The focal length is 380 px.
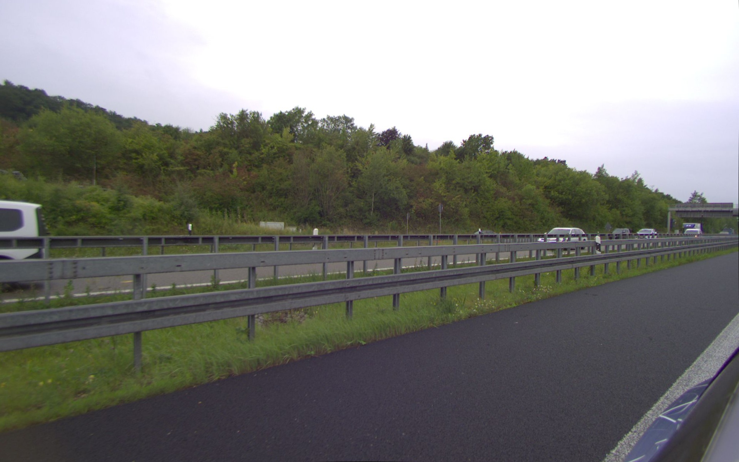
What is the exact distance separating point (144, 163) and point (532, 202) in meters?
55.4

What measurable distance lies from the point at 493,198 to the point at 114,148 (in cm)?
5044

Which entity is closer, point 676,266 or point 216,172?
point 676,266

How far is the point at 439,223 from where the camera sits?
51.1m

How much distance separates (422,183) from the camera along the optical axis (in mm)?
53358

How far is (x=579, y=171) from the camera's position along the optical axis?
228 feet

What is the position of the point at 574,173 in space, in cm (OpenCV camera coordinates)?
(3774, -917, 6877)

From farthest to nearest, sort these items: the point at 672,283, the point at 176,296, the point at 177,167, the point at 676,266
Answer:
the point at 177,167, the point at 676,266, the point at 672,283, the point at 176,296

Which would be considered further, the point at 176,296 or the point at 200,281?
the point at 200,281

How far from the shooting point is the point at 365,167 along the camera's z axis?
153 feet

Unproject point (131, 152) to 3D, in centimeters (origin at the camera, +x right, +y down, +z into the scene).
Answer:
(-2850, -869, 4664)

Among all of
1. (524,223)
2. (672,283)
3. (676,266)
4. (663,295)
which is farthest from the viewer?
(524,223)

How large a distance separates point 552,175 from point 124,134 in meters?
72.1

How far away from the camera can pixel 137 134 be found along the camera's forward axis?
48.1 meters

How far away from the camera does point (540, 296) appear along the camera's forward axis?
8535 mm

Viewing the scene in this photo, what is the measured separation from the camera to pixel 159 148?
48.3 m

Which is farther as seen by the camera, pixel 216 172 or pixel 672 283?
pixel 216 172

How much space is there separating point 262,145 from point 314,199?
39.3 ft

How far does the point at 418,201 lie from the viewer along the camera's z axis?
2006 inches

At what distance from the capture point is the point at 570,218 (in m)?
63.8

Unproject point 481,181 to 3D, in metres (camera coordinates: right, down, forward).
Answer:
(17.76, -6.66, 58.18)

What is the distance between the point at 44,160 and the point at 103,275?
50663mm

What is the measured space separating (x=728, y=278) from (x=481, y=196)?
46.1 meters
